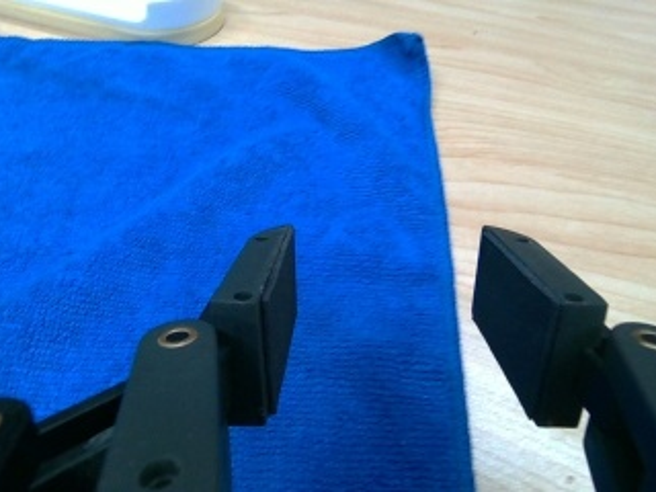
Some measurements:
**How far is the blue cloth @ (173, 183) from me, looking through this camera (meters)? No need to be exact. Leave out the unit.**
0.19

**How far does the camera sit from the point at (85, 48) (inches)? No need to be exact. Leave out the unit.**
10

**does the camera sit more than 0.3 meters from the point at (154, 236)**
no

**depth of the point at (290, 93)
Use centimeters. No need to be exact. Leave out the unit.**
22

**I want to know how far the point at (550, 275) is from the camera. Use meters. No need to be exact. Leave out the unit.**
0.08

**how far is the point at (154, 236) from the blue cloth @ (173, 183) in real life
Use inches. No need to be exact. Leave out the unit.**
1

